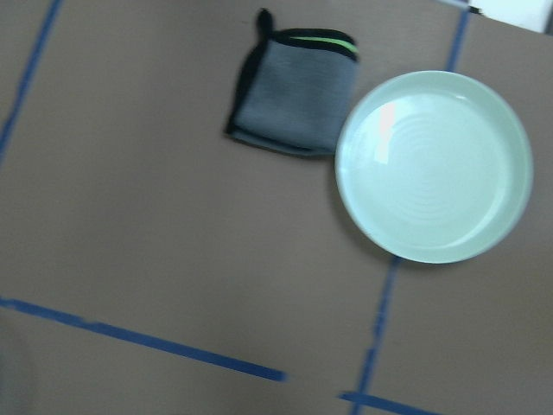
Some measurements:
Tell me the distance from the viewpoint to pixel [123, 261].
That's 37.7 cm.
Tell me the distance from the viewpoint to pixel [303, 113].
That's 38.4 cm.
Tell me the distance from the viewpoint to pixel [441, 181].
That's 39.7 cm.
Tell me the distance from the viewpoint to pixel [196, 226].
That's 38.4 cm.
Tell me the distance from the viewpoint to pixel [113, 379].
That's 36.6 cm.
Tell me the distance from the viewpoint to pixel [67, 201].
That's 38.1 cm.
